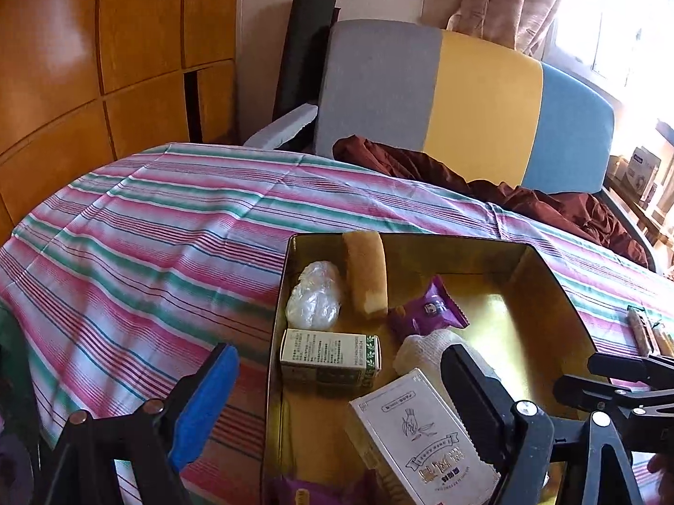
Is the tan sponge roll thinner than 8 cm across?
yep
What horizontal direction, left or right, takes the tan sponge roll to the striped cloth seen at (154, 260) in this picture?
left
